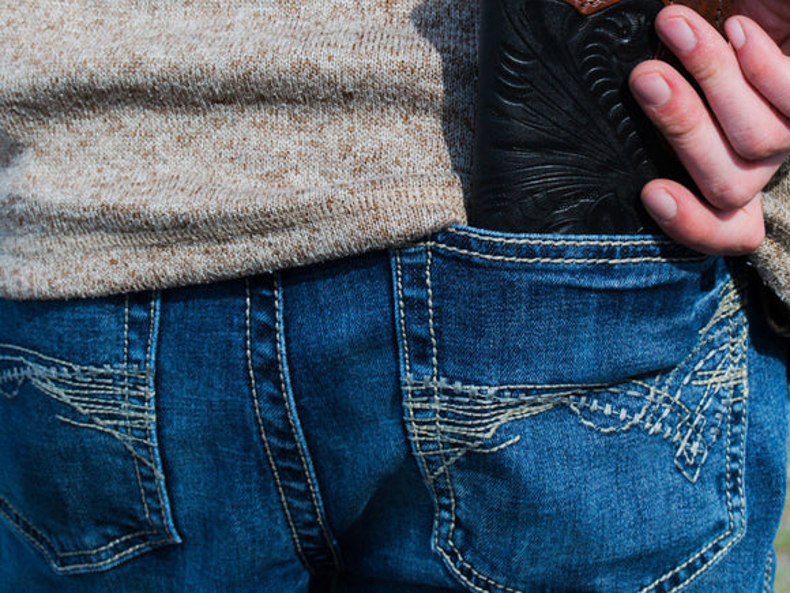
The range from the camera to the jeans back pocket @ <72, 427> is 80.3 cm.
